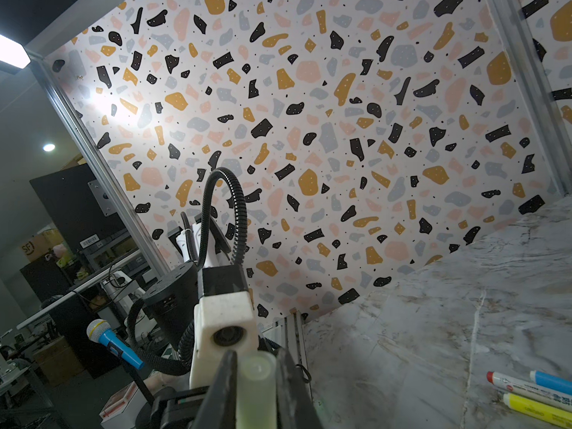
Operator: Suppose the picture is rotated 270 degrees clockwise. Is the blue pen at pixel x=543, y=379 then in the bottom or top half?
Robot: Top.
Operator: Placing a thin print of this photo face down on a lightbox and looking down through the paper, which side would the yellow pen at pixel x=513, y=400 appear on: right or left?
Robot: Left.
